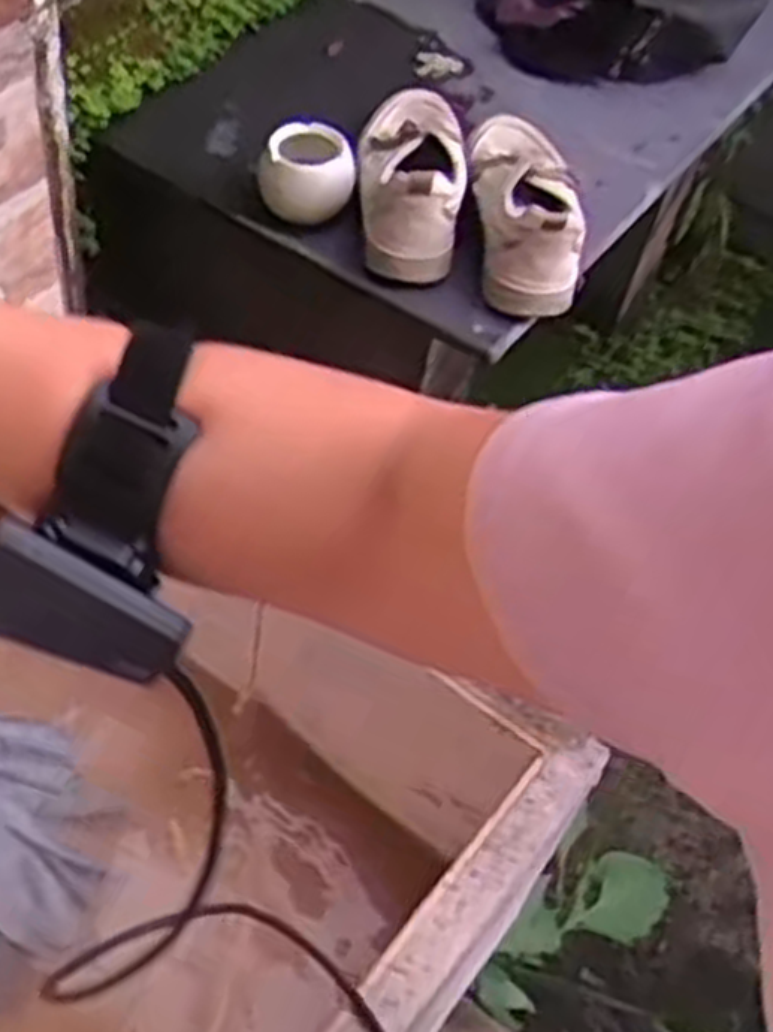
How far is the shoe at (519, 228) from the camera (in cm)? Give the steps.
Opposite edges: (515, 116), (537, 318)
Actual size across the view ≈ 21.7 cm
Apparent size = √((537 − 515)² + (318 − 116)²) = 203 px
Focal length ≈ 1190 px
Depth = focal length × actual size / apparent size = 1190 × 21.7 / 203 = 127.2 cm
